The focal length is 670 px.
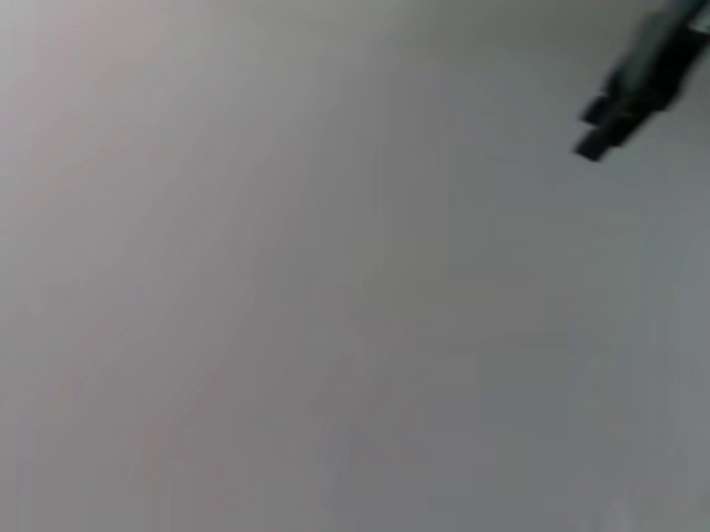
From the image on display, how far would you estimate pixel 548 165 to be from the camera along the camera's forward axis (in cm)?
68.0

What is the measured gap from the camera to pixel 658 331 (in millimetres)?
593

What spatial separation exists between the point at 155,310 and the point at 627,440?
39.9cm

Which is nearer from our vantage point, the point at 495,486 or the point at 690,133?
the point at 495,486

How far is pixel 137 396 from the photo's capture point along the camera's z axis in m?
0.536

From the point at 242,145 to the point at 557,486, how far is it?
416mm

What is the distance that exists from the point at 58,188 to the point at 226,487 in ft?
1.045

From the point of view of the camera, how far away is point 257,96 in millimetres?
706

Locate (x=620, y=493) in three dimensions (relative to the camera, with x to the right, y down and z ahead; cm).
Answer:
(20.7, 17.1, 51.9)

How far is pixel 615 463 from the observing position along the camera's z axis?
532 millimetres

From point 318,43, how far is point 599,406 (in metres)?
0.468

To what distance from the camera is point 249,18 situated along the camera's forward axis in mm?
750

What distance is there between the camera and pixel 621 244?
63.9cm

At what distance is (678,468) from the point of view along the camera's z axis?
53.3cm

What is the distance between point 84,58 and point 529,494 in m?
0.597

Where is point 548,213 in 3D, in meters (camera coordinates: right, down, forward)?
(0.194, -0.054, 0.657)

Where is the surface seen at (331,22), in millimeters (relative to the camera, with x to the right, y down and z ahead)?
(-18, -275, 758)

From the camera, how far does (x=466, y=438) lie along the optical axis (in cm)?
53.5

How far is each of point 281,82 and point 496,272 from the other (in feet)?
0.990

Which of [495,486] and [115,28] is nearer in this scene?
[495,486]
